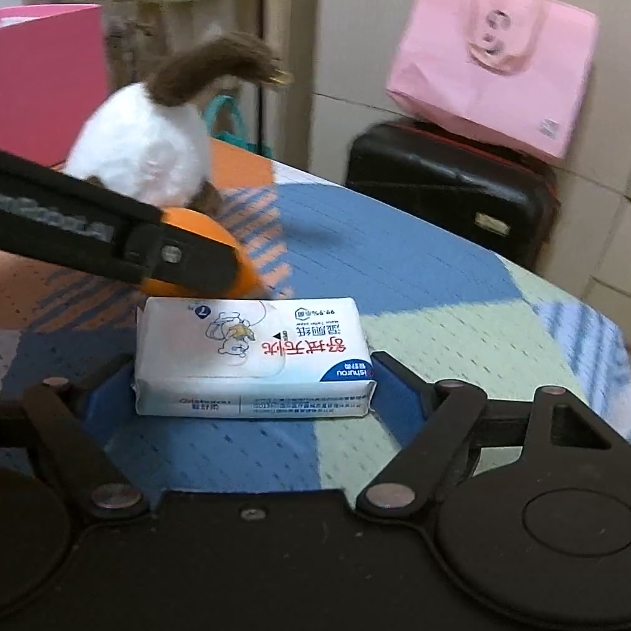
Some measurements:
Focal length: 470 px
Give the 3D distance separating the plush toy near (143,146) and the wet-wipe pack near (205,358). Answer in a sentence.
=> The real-world distance between the plush toy near (143,146) and the wet-wipe pack near (205,358) is approximately 9.4 cm.
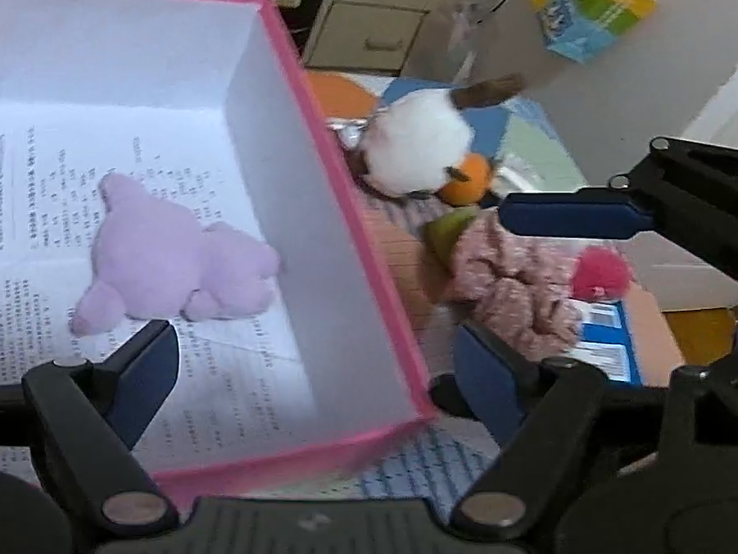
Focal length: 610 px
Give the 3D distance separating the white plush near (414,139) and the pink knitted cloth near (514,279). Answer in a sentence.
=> The real-world distance between the white plush near (414,139) and the pink knitted cloth near (514,279) is approximately 11.7 cm.
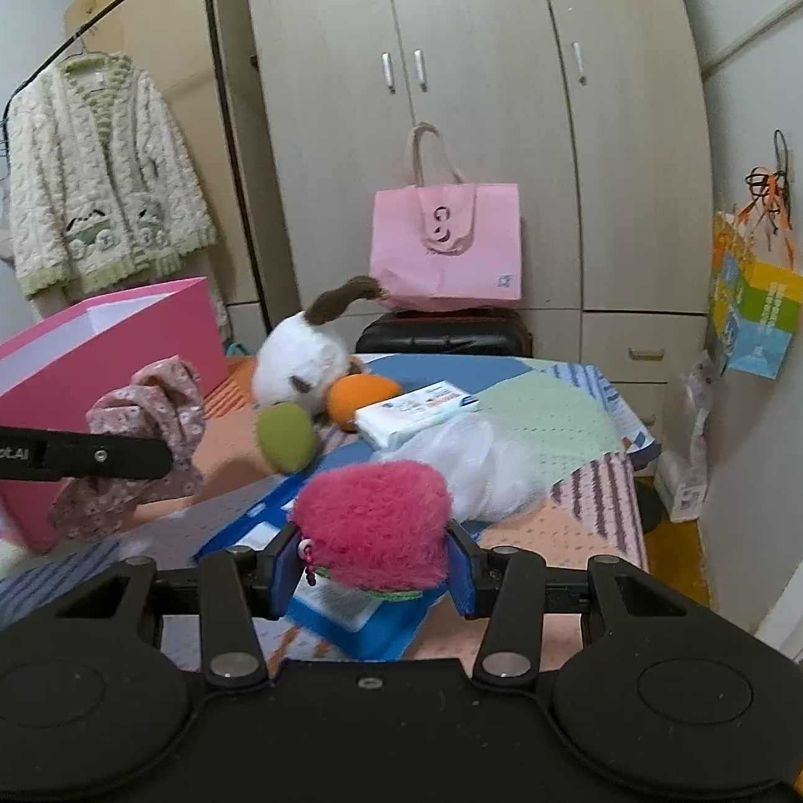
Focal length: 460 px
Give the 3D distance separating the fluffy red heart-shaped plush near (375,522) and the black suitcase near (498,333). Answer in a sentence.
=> The real-world distance between the fluffy red heart-shaped plush near (375,522) and the black suitcase near (498,333) is approximately 80.5 cm.
